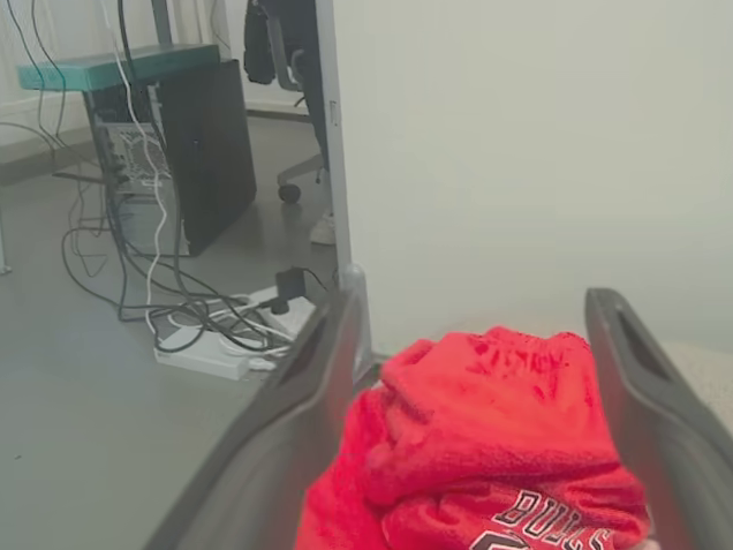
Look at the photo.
deeper object, the surface at <469, 256> vs the surface at <189, 311>	The surface at <189, 311>.
nearer item, the surface at <373, 256> vs the surface at <164, 368>	The surface at <373, 256>.
the surface at <195, 96> distance to camera	1385 millimeters.
distance from camera to the surface at <535, 548>	233 millimeters.
the surface at <681, 151> distance to camera	597 millimeters.
